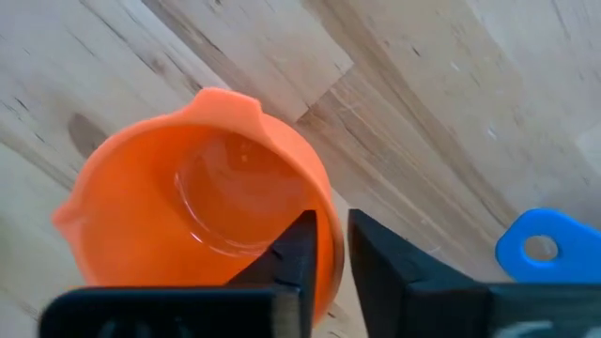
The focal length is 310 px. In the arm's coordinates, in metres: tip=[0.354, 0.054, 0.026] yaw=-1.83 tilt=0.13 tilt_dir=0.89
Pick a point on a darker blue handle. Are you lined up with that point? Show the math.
Darker blue handle: at (573, 268)
Going straight down, the gripper lands at: (337, 187)
Error right in the image ≈ 0.085 m
Error up in the image ≈ -0.014 m
Image right, in the arm's axes = (cos(yaw), sin(yaw)) = (cos(-1.83), sin(-1.83)) = (-0.256, -0.967)
Image up, in the arm's axes = (-sin(yaw), cos(yaw)) = (0.967, -0.256)
Move = error right × image right + error up × image up = 0.085 × (-0.256, -0.967) + (-0.014) × (0.967, -0.256) = (-0.035, -0.079) m
Goal = tip + move = (0.354, 0.054) + (-0.035, -0.079) = (0.319, -0.025) m
Distance to move = √((-0.035)² + (-0.079)²) = 0.086 m
Lined up (within 0.02 m)? 0.086 ≥ 0.02, so no
